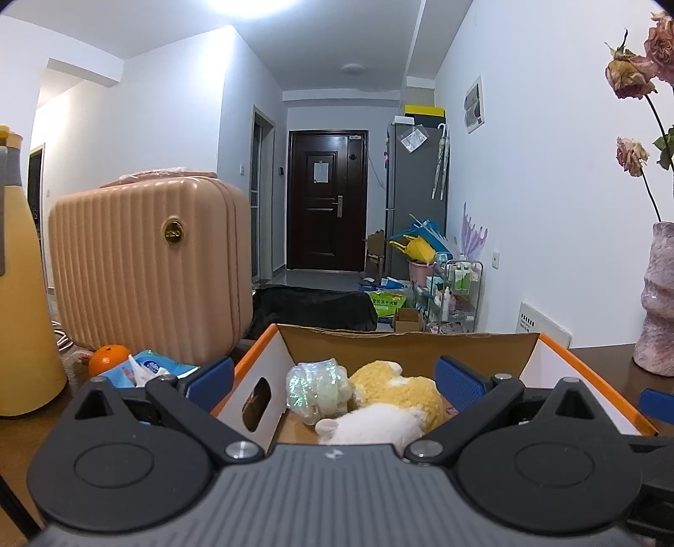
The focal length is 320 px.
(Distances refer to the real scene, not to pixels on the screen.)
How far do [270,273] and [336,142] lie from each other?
2.11 m

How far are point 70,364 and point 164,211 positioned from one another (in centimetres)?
27.8

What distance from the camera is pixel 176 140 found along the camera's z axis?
2342 millimetres

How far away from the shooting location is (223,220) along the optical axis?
33.3 cm

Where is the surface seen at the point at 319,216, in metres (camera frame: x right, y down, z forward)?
(-0.229, -0.941, 4.565)

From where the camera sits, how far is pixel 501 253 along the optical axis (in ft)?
5.04

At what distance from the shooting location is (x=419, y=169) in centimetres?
269.2

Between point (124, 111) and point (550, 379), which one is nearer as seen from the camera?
point (550, 379)

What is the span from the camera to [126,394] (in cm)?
7.9

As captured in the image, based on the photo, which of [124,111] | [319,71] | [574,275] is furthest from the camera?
[319,71]

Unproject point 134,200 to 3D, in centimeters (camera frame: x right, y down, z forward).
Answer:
(-22.8, -9.1, 29.6)

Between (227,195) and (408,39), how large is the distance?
315.9cm

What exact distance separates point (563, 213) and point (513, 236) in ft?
1.50

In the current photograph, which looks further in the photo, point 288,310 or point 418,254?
point 418,254

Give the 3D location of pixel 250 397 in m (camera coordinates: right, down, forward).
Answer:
(-0.071, 0.098, 0.246)

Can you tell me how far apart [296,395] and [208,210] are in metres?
0.20

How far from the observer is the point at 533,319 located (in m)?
1.13

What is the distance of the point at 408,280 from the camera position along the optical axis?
285.8 cm

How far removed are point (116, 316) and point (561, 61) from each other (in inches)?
58.90

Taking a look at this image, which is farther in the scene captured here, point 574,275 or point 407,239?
point 407,239

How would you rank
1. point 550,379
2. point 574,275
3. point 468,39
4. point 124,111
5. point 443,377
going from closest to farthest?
point 443,377, point 550,379, point 574,275, point 468,39, point 124,111

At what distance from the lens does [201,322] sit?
12.75 inches

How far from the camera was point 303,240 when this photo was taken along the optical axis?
4.67 metres
